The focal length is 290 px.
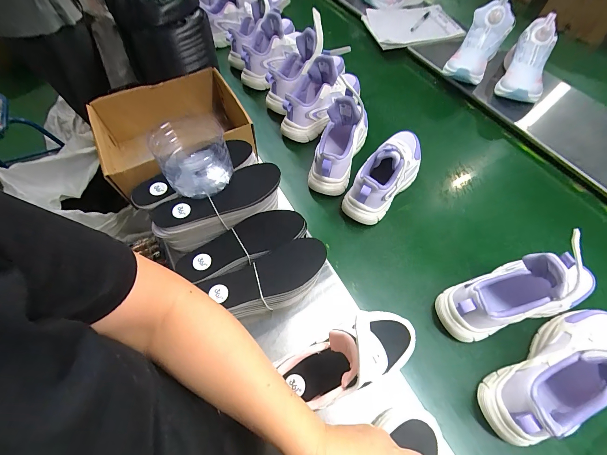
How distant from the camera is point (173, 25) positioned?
55.6 centimetres

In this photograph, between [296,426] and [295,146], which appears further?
[295,146]

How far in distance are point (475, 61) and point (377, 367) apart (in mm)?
742

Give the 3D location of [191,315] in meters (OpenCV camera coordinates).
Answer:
(-0.098, 0.077, 0.249)

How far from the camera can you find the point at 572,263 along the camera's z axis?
357mm

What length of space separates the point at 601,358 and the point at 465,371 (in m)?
0.157

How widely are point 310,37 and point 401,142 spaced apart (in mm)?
312

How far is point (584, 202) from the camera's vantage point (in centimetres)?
59.4

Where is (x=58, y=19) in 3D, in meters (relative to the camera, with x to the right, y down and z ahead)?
(-0.697, -0.591, 0.811)

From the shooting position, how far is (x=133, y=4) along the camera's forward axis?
544 mm

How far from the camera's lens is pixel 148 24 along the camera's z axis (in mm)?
557

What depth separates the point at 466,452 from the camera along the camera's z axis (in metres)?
0.384

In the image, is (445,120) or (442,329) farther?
(445,120)

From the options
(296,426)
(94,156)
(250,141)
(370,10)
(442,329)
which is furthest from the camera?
(94,156)

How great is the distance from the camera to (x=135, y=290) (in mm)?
221

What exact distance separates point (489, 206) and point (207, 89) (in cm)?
73.0

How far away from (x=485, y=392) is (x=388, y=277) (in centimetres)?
20.4

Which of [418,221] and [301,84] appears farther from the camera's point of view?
[301,84]

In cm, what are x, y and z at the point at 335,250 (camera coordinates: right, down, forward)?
(6.0, 4.3, 53.5)

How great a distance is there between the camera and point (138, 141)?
611 mm

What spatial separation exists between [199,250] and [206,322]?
0.212m

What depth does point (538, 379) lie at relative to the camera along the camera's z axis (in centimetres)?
34.9

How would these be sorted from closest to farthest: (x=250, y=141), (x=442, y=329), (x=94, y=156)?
1. (x=442, y=329)
2. (x=250, y=141)
3. (x=94, y=156)
